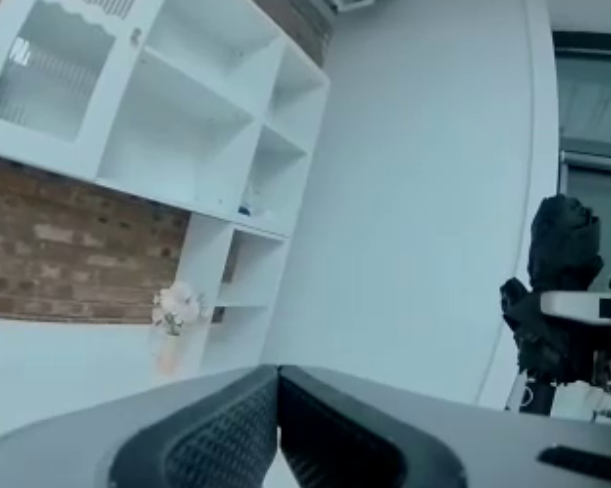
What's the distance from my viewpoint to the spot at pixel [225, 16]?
Looks like 74.9 centimeters.
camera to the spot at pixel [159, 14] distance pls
67.7 centimeters or so.
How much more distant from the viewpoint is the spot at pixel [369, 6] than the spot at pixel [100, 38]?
My estimate is 95.6 centimeters.
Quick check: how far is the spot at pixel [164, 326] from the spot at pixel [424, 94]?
About 134.6 centimeters apart.
